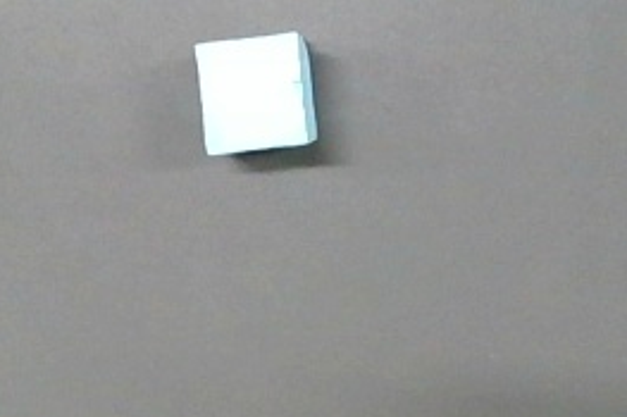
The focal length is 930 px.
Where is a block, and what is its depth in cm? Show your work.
Location: (251, 79)
Endpoints: (200, 100), (311, 87)
Apparent size = sqrt((311 - 200)^2 + (100 - 87)^2) = 112 px
Physical size ≈ 6.3 cm
Depth = focal length * physical size / apparent size = 930 * 6.3 / 112 = 52.3 cm
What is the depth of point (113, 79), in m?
0.576
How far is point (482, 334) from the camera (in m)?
0.574
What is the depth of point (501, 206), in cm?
56.1
